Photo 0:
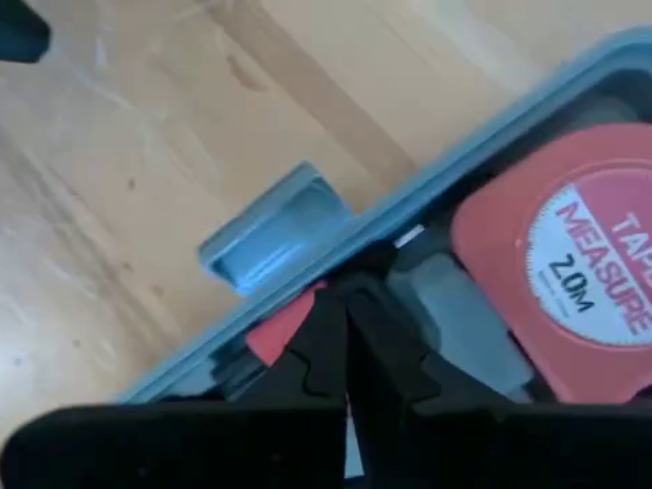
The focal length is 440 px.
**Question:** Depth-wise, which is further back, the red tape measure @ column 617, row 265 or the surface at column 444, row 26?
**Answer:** The surface at column 444, row 26

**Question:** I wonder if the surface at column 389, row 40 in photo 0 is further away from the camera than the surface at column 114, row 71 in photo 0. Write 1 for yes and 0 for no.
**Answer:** 0

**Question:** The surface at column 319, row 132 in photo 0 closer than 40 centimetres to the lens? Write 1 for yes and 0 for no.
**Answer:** 1

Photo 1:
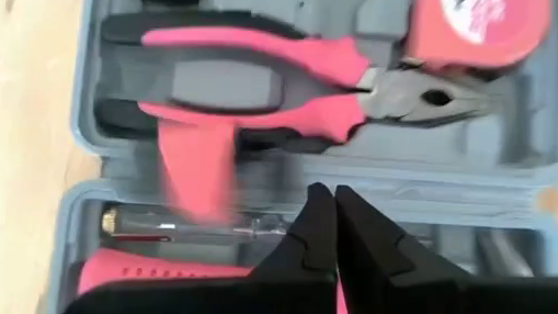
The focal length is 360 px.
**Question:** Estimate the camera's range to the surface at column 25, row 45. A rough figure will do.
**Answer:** Approx. 17 centimetres

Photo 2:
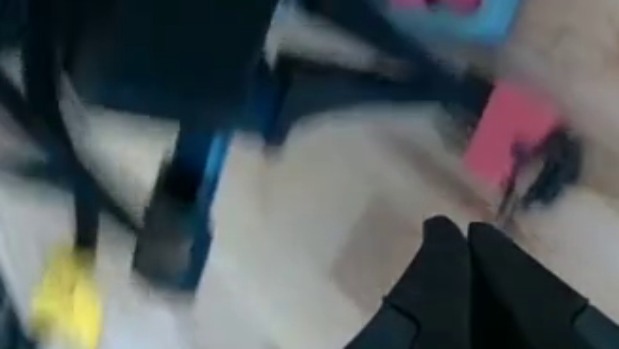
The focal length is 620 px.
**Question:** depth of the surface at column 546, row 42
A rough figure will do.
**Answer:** Approx. 22 centimetres

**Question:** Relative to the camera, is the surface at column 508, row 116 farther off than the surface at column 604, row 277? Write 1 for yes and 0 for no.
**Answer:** 1

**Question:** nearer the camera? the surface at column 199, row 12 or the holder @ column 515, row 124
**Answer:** The surface at column 199, row 12

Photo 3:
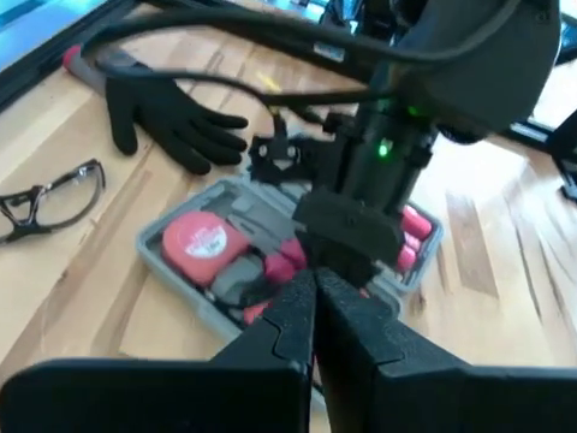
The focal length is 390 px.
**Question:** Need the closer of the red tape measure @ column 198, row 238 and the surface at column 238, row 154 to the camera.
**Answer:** The red tape measure @ column 198, row 238

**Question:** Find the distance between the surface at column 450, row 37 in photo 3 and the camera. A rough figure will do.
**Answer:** Approx. 19 centimetres

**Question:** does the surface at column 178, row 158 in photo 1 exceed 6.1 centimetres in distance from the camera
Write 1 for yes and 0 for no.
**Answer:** 1

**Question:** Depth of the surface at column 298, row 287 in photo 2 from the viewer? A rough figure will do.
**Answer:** Approx. 29 centimetres

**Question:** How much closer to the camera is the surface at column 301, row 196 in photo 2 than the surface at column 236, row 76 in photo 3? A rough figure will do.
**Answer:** 25 centimetres

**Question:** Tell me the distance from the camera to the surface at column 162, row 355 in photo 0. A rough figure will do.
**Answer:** Approx. 17 centimetres

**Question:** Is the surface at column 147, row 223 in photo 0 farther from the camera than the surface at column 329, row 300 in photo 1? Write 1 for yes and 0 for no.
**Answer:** 1

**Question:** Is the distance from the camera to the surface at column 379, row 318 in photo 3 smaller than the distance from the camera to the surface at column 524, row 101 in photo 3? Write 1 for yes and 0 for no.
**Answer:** 1

